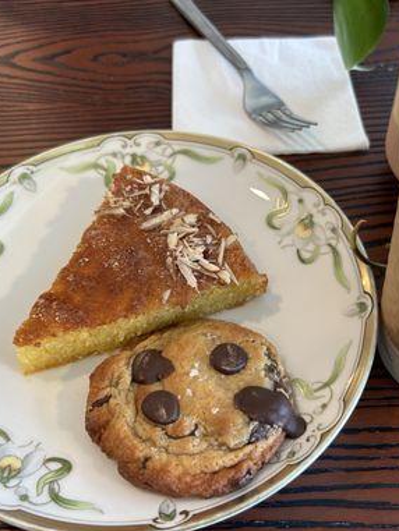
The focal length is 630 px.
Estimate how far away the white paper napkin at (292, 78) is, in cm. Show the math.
Edges: (171, 96), (355, 94)
Physical size ≈ 11.5 cm
Size in the image = √((355 − 171)² + (96 − 94)²) = 184 px
Distance from the camera = focal length × physical size ÷ size in the image = 630 × 11.5 ÷ 184 = 39.4 cm
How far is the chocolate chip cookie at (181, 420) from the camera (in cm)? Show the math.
Edges: (84, 422), (306, 422)
Physical size ≈ 8.6 cm
Size in the image = 306 − 84 = 222 px
Distance from the camera = focal length × physical size ÷ size in the image = 630 × 8.6 ÷ 222 = 24.4 cm
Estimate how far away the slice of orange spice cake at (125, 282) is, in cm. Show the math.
Edges: (17, 359), (266, 275)
Physical size ≈ 12.6 cm
Size in the image = √((266 − 17)² + (359 − 275)²) = 263 px
Distance from the camera = focal length × physical size ÷ size in the image = 630 × 12.6 ÷ 263 = 30.2 cm
